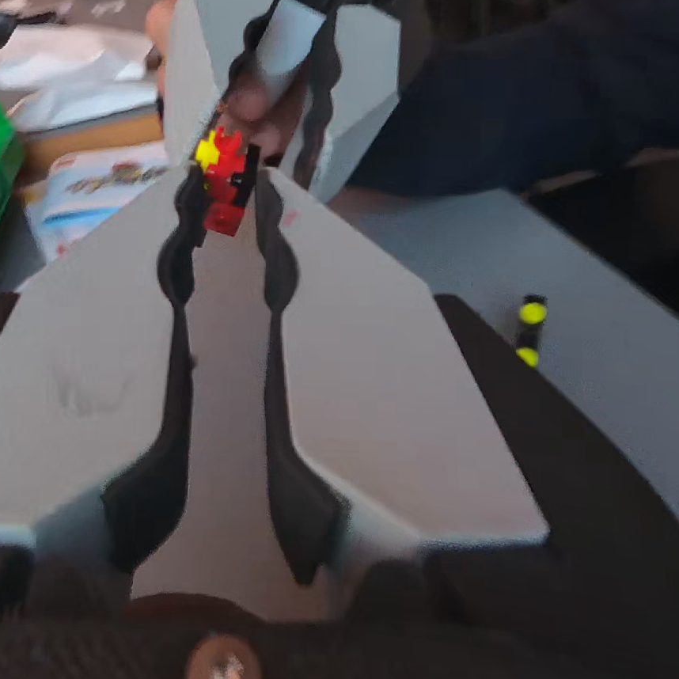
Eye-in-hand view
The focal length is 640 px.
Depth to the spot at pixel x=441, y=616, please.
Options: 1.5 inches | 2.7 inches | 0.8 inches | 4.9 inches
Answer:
2.7 inches
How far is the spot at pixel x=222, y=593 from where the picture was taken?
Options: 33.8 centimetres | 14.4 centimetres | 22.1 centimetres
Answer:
22.1 centimetres
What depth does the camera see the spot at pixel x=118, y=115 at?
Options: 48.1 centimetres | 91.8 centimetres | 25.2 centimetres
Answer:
48.1 centimetres
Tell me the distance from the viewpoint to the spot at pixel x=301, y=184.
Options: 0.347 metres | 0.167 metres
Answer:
0.167 metres
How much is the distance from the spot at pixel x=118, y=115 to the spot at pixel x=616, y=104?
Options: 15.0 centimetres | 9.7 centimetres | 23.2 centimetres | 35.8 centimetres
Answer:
35.8 centimetres
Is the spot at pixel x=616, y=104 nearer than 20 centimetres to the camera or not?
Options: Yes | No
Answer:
No
